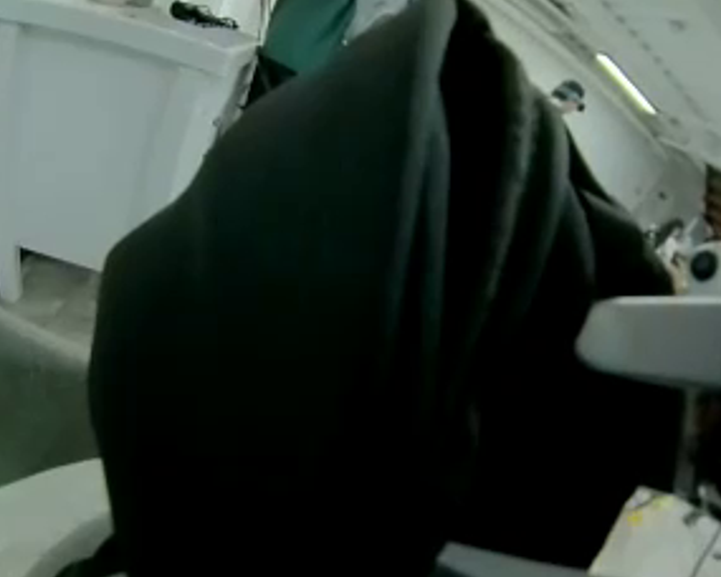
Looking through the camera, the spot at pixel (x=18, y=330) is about 8.5 in away.
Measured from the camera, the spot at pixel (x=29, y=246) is 31.6 in away.
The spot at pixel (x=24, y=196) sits 28.7 in from the camera.
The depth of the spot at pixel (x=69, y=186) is 29.4 in.
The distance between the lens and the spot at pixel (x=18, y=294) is 33.7 in.
